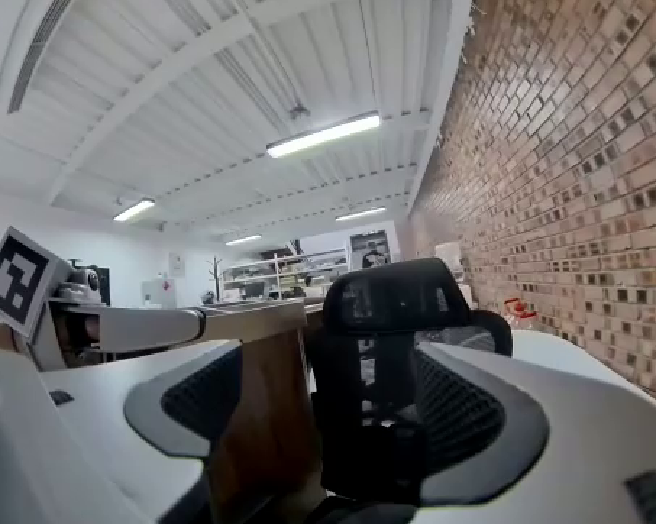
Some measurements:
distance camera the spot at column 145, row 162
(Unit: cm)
It's 226.1 centimeters away.
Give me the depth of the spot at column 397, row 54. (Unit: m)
I'd estimate 1.353 meters.
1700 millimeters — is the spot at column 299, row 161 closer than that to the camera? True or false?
false
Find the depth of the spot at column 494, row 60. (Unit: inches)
Its depth is about 27.7 inches.
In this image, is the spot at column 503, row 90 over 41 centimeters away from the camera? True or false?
true
